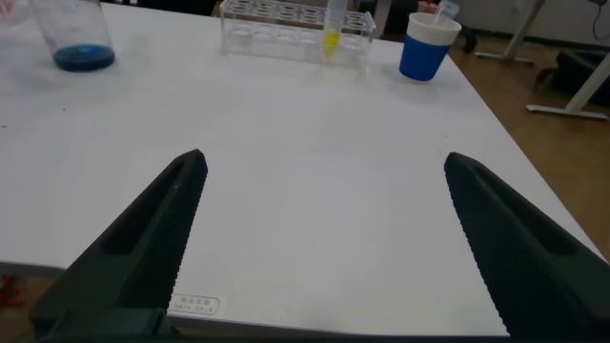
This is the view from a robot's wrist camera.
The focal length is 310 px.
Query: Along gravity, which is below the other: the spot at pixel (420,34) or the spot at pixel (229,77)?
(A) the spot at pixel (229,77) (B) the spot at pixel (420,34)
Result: A
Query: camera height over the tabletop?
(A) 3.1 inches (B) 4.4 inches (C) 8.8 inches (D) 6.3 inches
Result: C
